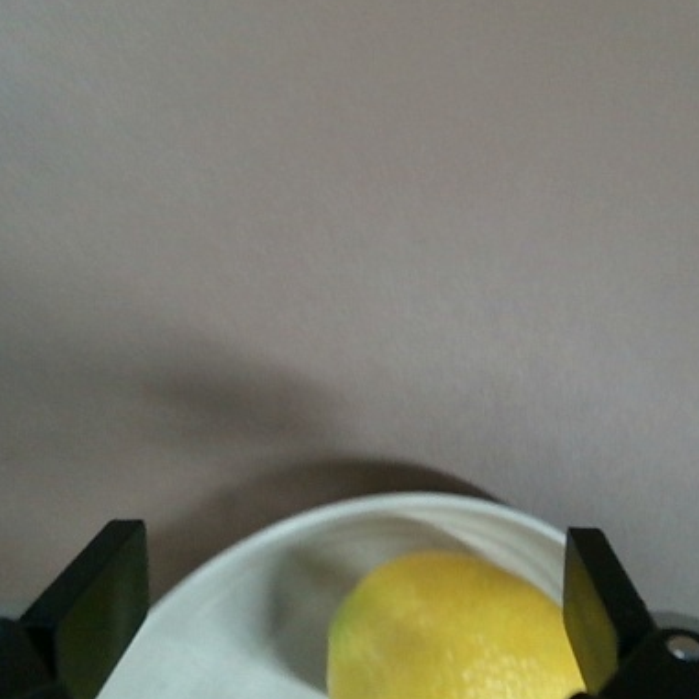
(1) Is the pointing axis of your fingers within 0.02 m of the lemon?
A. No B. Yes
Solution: A
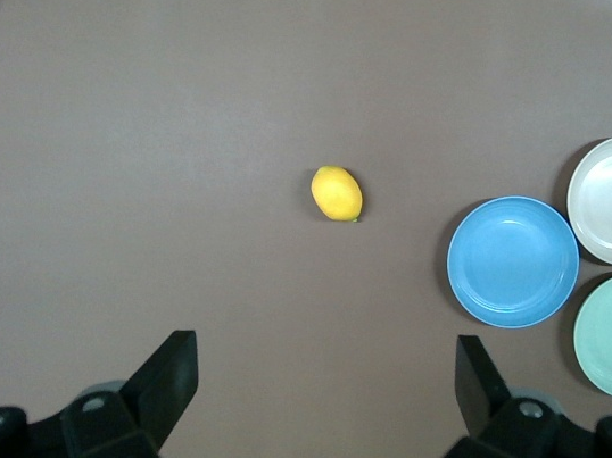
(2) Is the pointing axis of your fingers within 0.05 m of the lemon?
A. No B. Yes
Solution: B
